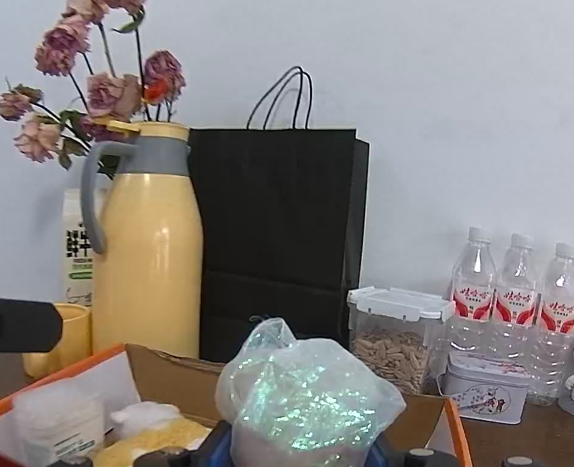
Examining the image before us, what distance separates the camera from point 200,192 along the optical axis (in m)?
0.630

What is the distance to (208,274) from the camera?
617mm

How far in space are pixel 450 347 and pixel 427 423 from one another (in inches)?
7.98

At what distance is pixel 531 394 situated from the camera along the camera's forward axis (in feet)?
1.714

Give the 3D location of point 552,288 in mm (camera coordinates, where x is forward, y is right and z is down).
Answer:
(529, 355, 59)

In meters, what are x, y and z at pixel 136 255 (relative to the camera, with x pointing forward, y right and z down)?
(0.486, -0.168, 0.020)

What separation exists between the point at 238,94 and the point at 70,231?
33.8 cm

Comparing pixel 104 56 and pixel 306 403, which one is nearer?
pixel 306 403

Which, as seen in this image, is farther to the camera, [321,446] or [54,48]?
[54,48]

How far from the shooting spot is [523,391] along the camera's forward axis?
0.459m

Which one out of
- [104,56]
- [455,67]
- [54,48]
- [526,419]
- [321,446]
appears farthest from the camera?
[104,56]

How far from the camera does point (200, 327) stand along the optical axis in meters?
0.618

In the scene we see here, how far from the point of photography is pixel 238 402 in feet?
0.387

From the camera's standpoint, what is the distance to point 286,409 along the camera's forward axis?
115 millimetres

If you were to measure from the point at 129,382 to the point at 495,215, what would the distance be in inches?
20.32

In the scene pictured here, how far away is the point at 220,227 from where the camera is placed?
0.616 metres

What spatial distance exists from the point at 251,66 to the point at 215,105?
89 millimetres

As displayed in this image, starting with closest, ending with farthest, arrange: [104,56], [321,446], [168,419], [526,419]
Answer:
[321,446] → [168,419] → [526,419] → [104,56]

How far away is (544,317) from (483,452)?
22.1 cm

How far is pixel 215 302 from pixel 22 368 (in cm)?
28.2

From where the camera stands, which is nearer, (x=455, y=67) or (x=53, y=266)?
(x=455, y=67)

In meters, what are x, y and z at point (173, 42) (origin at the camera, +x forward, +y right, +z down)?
(0.759, -0.204, -0.356)

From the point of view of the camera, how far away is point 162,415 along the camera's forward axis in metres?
0.322
